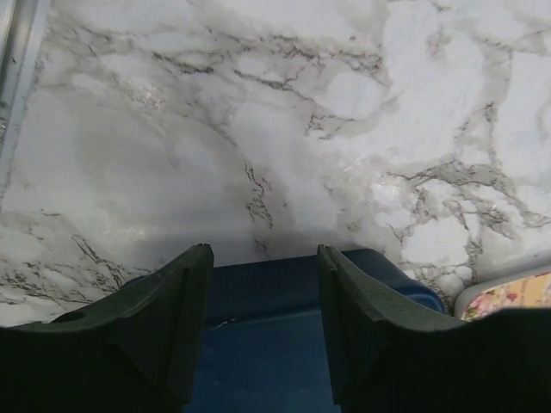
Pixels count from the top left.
For this image, determine the depth of the floral cloth at x=530, y=292. -> 28 cm
Checking alignment with the floral cloth at x=530, y=292: does the arm go left or right? -> Right
